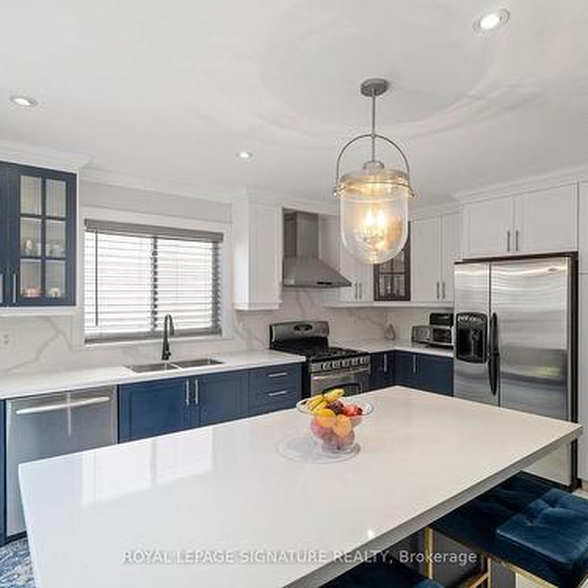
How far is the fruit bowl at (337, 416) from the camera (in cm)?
156.1
